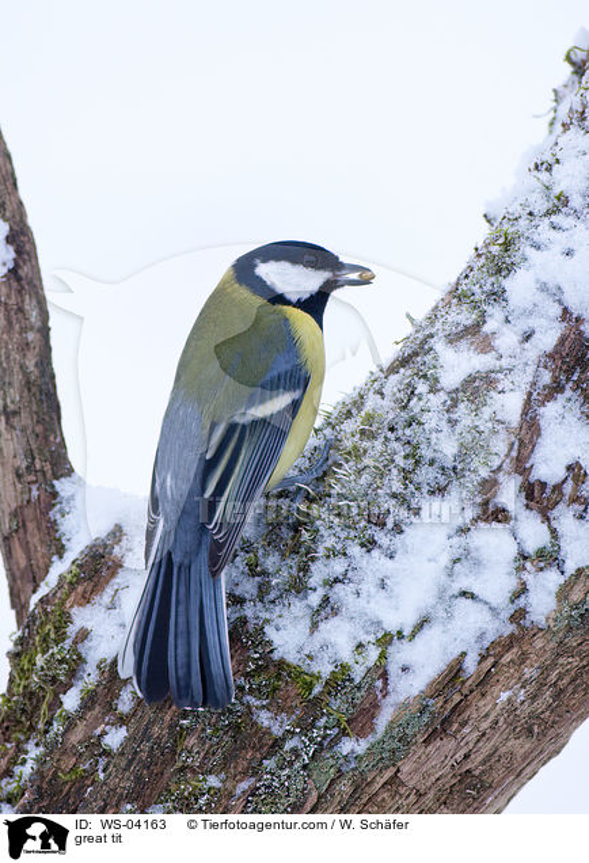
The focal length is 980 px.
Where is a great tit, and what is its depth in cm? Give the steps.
Location: (225, 456)
Opposite edges: (152, 700), (291, 244)
Size in the image = sqrt((291 - 152)^2 + (700 - 244)^2) = 477 px
Actual size: about 12.7 cm
Depth = focal length * actual size / size in the image = 980 * 12.7 / 477 = 26.1 cm
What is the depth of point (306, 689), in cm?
24.5
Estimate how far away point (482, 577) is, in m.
0.240
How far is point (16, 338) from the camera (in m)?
0.312
